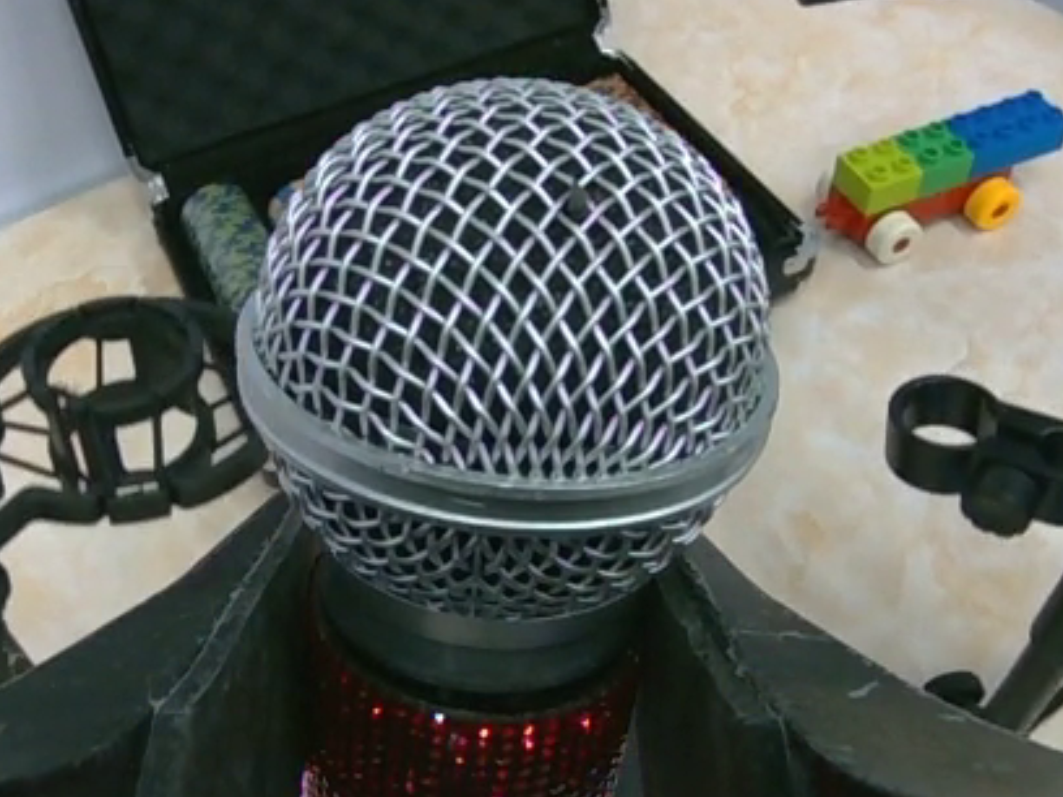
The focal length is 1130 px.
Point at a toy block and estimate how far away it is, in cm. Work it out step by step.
Pixel: (876, 170)
Endpoints: (839, 192), (917, 162)
Apparent size = √((917 − 839)² + (192 − 162)²) = 84 px
Physical size ≈ 4.1 cm
Depth = focal length × physical size ÷ apparent size = 1130 × 4.1 ÷ 84 = 55.2 cm
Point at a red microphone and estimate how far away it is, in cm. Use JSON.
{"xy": [509, 381], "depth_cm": 8.6}
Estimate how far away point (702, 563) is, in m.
0.115
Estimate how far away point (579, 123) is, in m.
0.093
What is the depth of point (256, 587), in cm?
10.8
